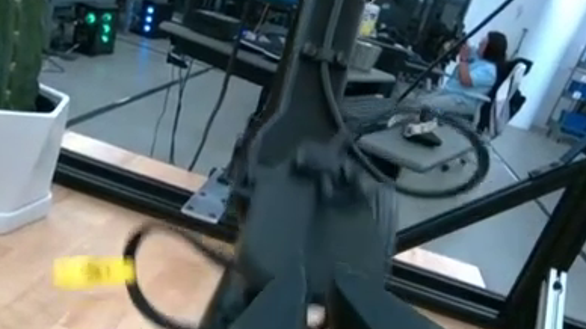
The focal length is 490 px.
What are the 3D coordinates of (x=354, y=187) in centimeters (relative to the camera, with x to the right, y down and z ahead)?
(2.9, 1.2, 23.8)

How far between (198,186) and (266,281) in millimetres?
552

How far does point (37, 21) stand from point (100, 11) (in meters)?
4.779

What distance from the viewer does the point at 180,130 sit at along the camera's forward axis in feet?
11.313

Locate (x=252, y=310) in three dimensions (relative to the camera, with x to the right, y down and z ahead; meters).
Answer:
(-0.007, 0.024, 0.079)

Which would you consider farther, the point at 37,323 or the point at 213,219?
the point at 213,219

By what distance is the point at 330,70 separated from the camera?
0.333 meters

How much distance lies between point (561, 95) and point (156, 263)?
5.579m

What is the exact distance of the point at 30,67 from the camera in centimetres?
49.1

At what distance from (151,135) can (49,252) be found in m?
2.912

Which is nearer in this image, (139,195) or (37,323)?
(37,323)

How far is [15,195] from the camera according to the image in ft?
1.627

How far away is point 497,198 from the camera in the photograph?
0.567 m

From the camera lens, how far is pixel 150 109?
3.791m

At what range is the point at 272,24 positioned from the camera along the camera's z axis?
1.308 metres

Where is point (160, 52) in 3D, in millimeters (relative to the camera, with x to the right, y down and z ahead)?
(-1512, -1277, 5573)

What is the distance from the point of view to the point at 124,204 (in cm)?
62.5

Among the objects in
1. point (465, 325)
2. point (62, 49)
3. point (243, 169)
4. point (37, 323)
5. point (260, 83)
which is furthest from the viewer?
point (62, 49)

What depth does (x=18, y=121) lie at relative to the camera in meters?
0.459

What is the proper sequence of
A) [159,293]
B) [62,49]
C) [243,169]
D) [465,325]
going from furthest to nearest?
[62,49], [465,325], [159,293], [243,169]

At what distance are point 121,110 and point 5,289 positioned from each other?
131.78 inches

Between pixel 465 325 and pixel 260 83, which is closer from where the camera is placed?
pixel 465 325

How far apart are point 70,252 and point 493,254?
9.486 ft
